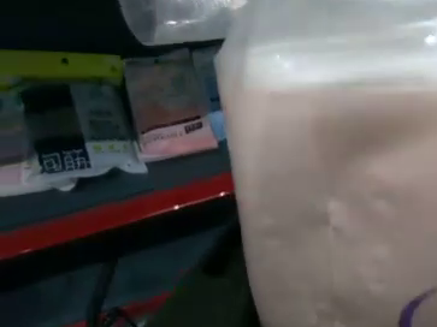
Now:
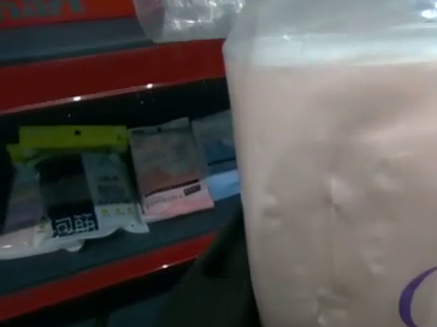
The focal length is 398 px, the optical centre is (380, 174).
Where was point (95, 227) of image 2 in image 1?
[87, 165]
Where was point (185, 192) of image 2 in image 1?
[186, 130]
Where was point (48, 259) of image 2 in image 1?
[39, 198]
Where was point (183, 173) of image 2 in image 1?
[183, 109]
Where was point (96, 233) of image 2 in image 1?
[89, 172]
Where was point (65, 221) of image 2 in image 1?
[53, 157]
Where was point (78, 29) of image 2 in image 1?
out of view
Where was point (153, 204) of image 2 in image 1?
[151, 142]
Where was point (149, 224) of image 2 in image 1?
[148, 163]
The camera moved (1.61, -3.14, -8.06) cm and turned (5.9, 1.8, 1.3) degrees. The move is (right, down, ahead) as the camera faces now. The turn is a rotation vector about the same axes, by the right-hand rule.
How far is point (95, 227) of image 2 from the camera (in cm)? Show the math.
In image 1: (87, 165)
Lens distortion: small
Corrected for the turn = (87, 165) rotated by (-5.9, -1.8, -1.3) degrees = (66, 213)
Parallax in x = 66 − 95 = -29 px
Pixels from centre = 66 − 380 = -314 px
Depth = (focal length × move right − pixels from centre × move ahead) / parallax = (398 × 1.61 − (-314) × (-8.06)) / (-29) = (640.78 − 2530.84) / (-29) = -1890.06 / (-29) = 65.2 cm
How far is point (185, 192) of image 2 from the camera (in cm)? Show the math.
In image 1: (186, 130)
Lens distortion: small
Corrected for the turn = (186, 130) rotated by (-5.9, -1.8, -1.3) degrees = (171, 175)
Parallax in y = 175 − 192 = -17 px
Pixels from centre = 175 − 174 = 1 px
Depth = (focal length × move down − pixels from centre × move ahead) / parallax = (398 × (-3.14) − 1 × (-8.06)) / (-17) = (-1249.72 − (-8.06)) / (-17) = -1241.66 / (-17) = 73.0 cm
